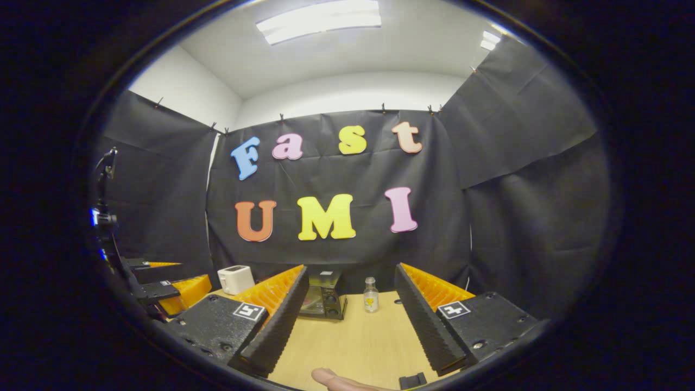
Operator: Give me the range from the camera to pixel (441, 99).
Robot: 67.1 inches
Operator: From where this photo was taken, how far away is the oven at (324, 296)?
Robot: 21.3 inches
Operator: Guess how far pixel (320, 227) is from the lens.
Robot: 41.2 inches
Operator: What's the distance from my viewpoint to pixel (259, 266)?
Robot: 37.7 inches
Operator: Depth estimate for pixel (333, 123), please.
Robot: 48.6 inches
Operator: Estimate how far from the lens pixel (320, 139) is.
Robot: 47.3 inches
Operator: Roughly how far is the oven at (324, 296) from pixel (333, 123) in the actual scene?
Robot: 50.7 inches
